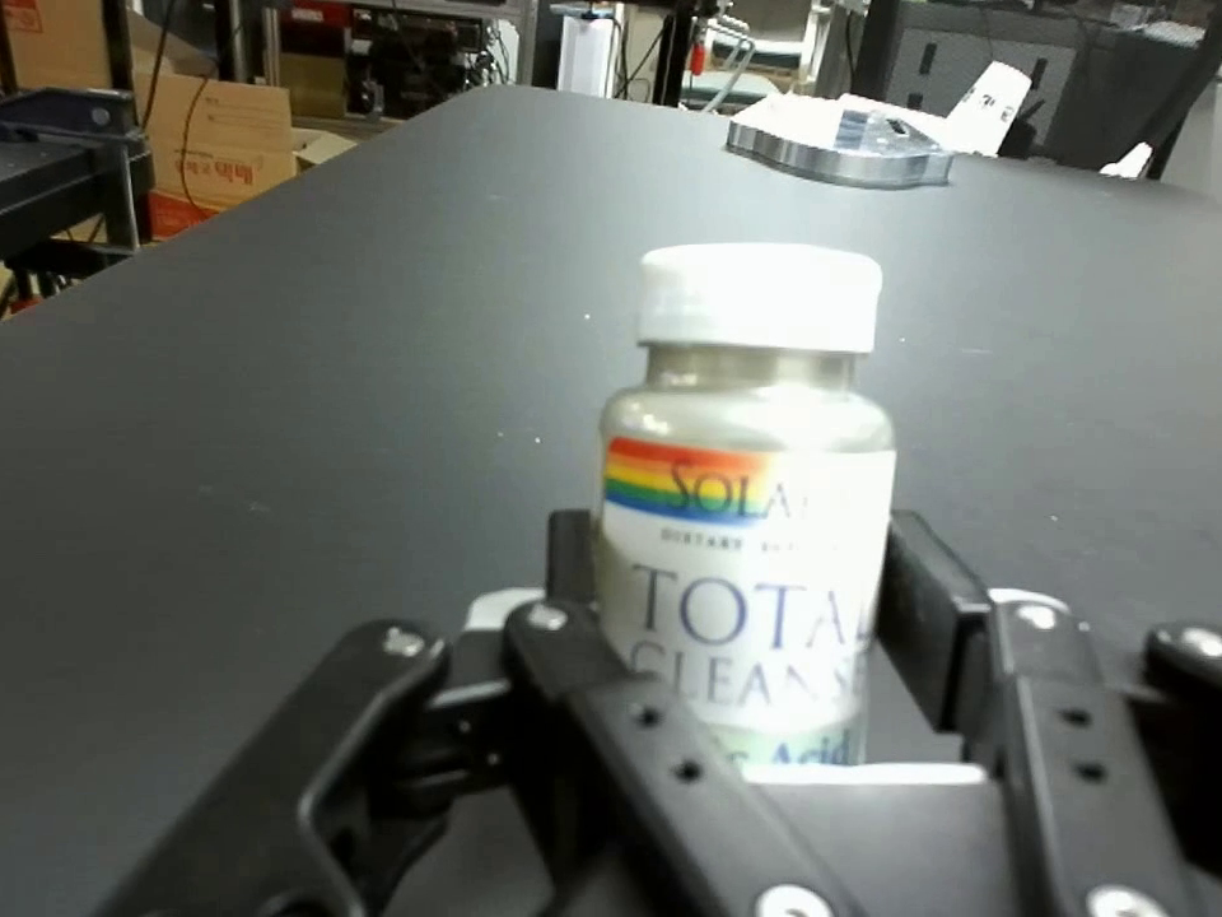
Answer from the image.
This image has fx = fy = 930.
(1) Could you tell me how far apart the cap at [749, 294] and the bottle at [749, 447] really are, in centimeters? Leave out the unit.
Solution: 2.3
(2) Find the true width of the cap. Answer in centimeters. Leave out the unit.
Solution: 1.6
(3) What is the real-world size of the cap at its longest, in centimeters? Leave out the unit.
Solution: 3.6
